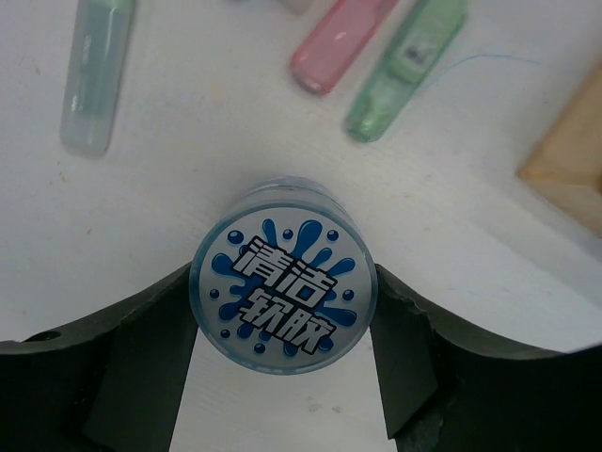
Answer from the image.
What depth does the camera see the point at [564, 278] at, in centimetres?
23 cm

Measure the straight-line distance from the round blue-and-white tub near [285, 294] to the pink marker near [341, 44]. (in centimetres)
14 cm

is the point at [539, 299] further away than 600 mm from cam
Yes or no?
no

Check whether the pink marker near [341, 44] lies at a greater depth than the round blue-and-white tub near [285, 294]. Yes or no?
yes

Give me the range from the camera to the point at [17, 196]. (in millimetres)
207 mm

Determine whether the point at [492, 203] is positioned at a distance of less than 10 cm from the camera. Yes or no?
no

